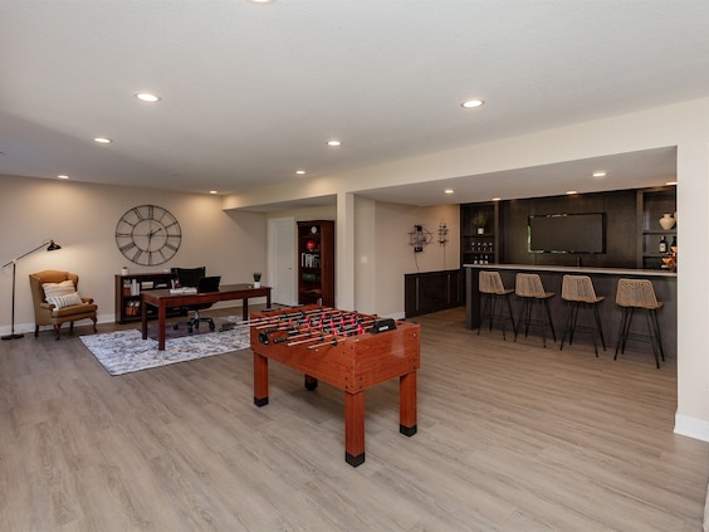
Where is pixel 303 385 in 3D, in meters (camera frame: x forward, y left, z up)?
(3.90, 0.50, -1.17)

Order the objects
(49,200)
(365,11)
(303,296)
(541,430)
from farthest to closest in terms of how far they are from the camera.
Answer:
(303,296), (49,200), (541,430), (365,11)

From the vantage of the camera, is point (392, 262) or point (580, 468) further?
point (392, 262)

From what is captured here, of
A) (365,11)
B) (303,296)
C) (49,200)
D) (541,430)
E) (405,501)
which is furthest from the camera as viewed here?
(303,296)

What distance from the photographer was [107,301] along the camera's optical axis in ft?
22.4

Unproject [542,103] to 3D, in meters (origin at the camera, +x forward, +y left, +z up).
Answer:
(3.00, -1.39, 1.20)

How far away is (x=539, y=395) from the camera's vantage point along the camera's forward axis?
3.68m

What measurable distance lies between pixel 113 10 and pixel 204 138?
2.17 m

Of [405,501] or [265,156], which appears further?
[265,156]

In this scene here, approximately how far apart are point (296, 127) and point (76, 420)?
3.00 metres

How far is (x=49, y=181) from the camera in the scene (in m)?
6.20

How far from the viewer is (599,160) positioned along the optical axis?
3.59 meters

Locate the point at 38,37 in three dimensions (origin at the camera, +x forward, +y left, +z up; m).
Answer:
(1.99, 1.62, 1.18)

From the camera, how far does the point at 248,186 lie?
7.00 m

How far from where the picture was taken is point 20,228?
236 inches

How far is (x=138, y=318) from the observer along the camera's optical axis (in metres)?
6.87

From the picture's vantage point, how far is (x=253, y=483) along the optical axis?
230 centimetres

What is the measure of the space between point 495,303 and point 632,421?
331 centimetres

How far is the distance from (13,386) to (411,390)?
383cm

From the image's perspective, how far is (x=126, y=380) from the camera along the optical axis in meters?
3.94

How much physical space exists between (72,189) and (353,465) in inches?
260

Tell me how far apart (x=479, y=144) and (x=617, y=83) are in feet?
5.03

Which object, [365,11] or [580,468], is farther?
[580,468]
